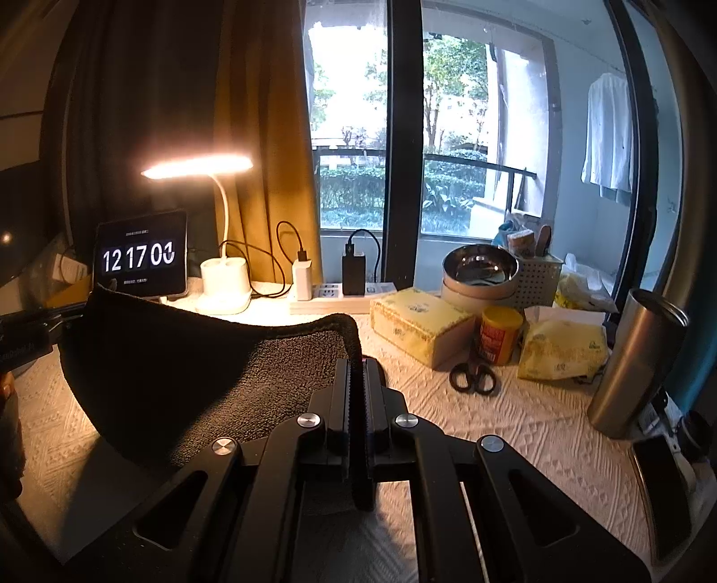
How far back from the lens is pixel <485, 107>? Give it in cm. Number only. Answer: 178.4
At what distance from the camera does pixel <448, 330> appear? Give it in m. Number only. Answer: 0.317
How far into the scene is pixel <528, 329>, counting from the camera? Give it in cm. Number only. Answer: 29.6
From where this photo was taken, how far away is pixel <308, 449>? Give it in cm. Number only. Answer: 7.0
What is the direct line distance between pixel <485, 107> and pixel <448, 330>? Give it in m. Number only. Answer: 2.424
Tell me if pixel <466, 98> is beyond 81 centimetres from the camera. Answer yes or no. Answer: Yes
